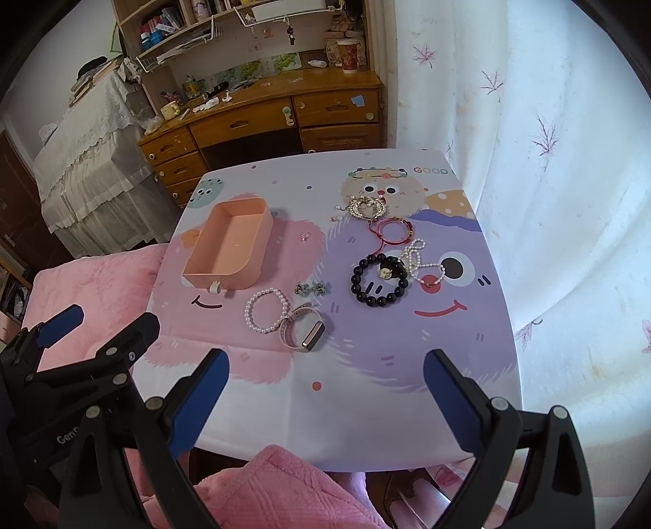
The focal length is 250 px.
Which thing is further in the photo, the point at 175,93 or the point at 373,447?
the point at 175,93

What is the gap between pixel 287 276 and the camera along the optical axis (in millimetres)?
405

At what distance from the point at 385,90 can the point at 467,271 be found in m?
0.787

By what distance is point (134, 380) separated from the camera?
0.341 metres

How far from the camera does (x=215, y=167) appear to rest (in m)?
1.086

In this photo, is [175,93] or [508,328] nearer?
[508,328]

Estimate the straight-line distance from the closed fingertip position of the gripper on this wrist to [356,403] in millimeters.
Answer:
210

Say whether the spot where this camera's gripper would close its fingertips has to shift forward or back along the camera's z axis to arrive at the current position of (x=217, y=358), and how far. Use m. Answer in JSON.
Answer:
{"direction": "back", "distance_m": 0.030}

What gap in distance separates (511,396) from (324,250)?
1.263 feet

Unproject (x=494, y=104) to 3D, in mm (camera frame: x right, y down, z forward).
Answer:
(298, -314, 283)

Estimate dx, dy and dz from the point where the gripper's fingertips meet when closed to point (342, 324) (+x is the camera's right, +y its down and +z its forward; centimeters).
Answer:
(2.2, 2.7, 22.3)

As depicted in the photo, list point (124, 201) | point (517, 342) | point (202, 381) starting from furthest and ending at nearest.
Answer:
point (124, 201) > point (517, 342) > point (202, 381)

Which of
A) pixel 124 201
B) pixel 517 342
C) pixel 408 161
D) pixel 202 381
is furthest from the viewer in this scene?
pixel 124 201

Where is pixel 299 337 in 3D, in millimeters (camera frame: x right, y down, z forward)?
(-40, 82, 352)

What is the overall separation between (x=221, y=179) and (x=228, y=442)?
1.990ft

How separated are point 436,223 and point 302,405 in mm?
377

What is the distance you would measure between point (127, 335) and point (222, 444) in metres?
0.280

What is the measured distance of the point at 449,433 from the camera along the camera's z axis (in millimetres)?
254

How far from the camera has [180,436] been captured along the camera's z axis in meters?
0.061

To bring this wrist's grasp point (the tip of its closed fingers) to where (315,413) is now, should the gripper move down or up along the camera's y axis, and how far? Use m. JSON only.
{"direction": "down", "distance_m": 0.139}

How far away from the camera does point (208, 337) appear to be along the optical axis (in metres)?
0.368

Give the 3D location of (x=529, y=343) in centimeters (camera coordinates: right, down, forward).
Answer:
(28.3, 8.8, 25.5)

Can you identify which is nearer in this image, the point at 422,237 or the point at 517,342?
the point at 517,342

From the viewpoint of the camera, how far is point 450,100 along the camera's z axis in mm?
402

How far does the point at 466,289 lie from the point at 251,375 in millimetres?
353

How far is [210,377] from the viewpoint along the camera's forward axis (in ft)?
0.297

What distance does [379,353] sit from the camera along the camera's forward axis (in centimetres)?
32.4
